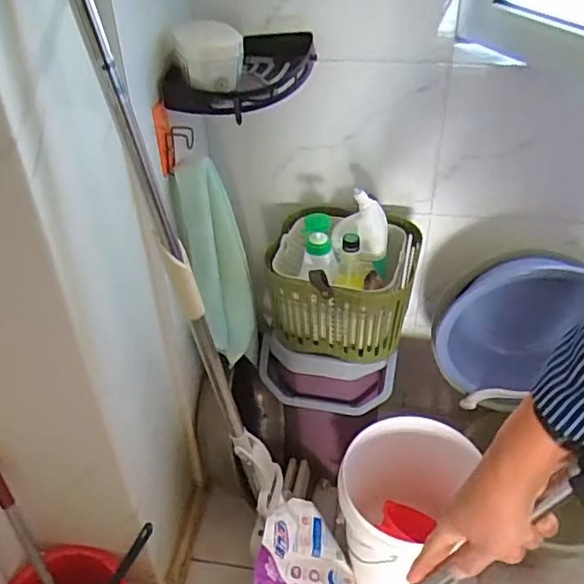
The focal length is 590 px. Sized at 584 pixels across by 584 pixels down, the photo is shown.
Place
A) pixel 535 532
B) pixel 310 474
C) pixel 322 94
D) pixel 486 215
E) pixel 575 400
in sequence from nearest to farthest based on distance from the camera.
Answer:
pixel 575 400 → pixel 535 532 → pixel 322 94 → pixel 486 215 → pixel 310 474

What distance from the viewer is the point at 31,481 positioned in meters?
1.009

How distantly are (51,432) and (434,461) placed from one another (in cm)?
72.6

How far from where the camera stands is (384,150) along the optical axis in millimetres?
1187

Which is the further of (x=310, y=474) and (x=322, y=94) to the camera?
(x=310, y=474)

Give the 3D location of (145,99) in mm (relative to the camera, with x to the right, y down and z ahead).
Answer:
(-221, -290, 892)

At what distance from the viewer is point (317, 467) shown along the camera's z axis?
1367mm

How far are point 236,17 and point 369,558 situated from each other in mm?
994

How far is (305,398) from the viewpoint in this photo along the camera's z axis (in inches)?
47.02

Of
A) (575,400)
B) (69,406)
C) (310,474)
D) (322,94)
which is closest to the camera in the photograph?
(575,400)

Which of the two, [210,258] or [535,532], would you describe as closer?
[535,532]

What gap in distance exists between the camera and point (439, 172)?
1241 mm

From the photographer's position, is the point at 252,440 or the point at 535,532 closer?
the point at 535,532

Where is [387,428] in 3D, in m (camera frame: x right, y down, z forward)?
(0.186, 0.266, 1.159)

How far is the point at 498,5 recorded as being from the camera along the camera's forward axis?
1045mm

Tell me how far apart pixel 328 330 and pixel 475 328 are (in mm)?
317

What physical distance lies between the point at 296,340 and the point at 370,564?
16.33 inches

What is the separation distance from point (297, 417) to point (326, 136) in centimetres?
59.7

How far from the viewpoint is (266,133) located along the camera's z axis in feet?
3.499

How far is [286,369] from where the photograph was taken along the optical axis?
1.186m

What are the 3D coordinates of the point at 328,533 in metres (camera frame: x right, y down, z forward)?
(0.072, 0.479, 1.178)

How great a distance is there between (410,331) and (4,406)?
2.870 feet

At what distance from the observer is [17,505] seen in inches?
39.78
